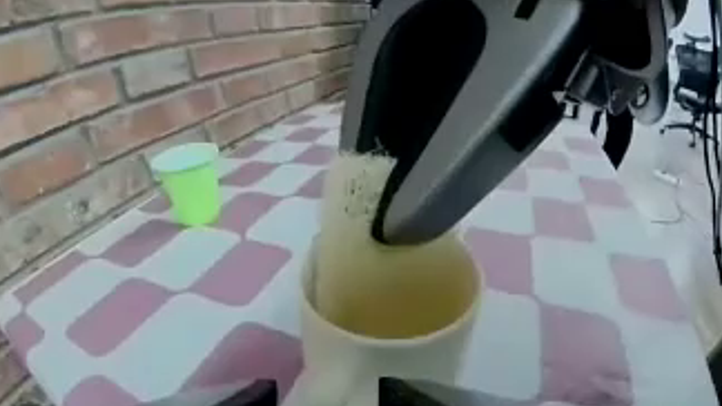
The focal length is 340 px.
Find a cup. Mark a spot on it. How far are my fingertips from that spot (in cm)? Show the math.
Where the fingertips would meet: at (351, 376), depth ≈ 11.0 cm
Cup: at (183, 170), depth ≈ 32.2 cm
Forward = object depth − fingertip depth = 32.2 − 11.0 = 21.2 cm
Right of the fingertips ≈ -15.3 cm
Down from the fingertips ≈ -10.4 cm
Total distance = √(forward² + right² + down²) = √(21.2² + (-15.3)² + (-10.4)²) = 28.1 cm
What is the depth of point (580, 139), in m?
0.534
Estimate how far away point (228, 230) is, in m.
0.356
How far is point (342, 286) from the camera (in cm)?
14.0
